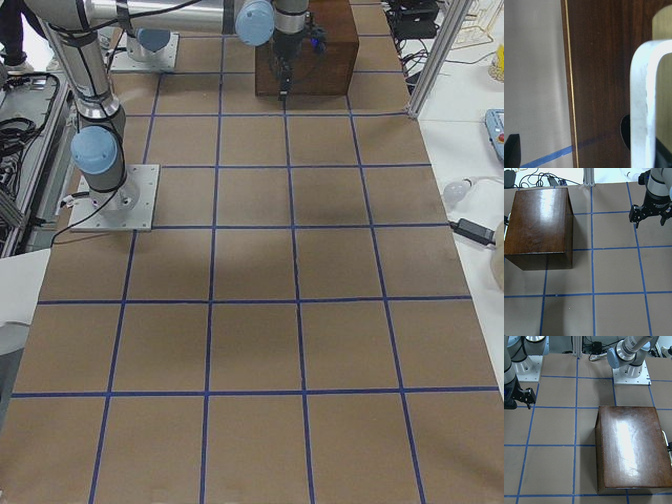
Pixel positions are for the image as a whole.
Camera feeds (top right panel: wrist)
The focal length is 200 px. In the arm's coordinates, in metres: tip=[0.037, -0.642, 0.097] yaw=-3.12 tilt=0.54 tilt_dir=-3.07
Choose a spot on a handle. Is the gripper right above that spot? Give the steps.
Handle: pixel (645, 104)
Where the gripper would land: (532, 107)
Offset right in the picture ≈ 0.012 m
Offset up in the picture ≈ 0.037 m
Picture right, in the arm's axes = (cos(yaw), sin(yaw)) = (cos(-3.12), sin(-3.12)) = (-1.000, -0.022)
Picture up, in the arm's axes = (-sin(yaw), cos(yaw)) = (0.022, -1.000)
Move = offset right × picture right + offset up × picture up = 0.012 × (-1.000, -0.022) + 0.037 × (0.022, -1.000) = (-0.011, -0.037) m
New position = tip + move = (0.037, -0.642) + (-0.011, -0.037) = (0.026, -0.679) m
Distance to move = √((-0.011)² + (-0.037)²) = 0.039 m
Lined up (within 0.02 m)? 0.039 ≥ 0.02, so no
